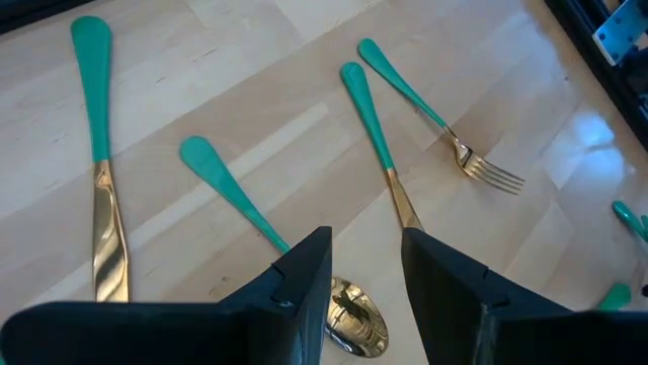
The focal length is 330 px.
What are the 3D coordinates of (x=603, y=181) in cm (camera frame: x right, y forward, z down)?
(34.2, 40.0, -0.5)

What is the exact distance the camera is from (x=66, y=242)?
0.195 m

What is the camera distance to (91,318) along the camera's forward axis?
0.035 m

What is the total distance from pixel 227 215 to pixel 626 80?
0.529 m

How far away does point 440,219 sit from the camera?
0.979ft

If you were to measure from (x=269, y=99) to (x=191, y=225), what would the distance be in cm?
11.3

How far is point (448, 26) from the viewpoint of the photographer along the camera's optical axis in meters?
0.351

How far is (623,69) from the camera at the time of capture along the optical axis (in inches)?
16.80

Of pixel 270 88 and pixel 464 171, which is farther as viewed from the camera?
pixel 464 171

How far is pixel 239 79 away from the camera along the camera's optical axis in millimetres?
254

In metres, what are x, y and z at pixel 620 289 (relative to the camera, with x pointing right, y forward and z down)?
(0.333, 0.368, 0.117)

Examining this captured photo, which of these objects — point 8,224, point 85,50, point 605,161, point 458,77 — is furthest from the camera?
point 605,161

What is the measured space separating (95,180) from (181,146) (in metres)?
0.056

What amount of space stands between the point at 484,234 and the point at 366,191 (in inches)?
5.18

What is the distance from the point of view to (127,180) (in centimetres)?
21.3

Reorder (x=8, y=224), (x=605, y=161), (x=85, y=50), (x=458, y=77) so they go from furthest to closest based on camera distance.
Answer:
1. (x=605, y=161)
2. (x=458, y=77)
3. (x=85, y=50)
4. (x=8, y=224)

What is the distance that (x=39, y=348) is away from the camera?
0.036m

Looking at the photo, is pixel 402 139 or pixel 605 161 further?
pixel 605 161

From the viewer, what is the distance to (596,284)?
35.8 cm

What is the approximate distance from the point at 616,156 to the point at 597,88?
9.4 cm

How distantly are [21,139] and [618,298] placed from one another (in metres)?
0.559

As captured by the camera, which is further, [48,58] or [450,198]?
[450,198]

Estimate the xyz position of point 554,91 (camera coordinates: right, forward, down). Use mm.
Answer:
(279, 398, -116)
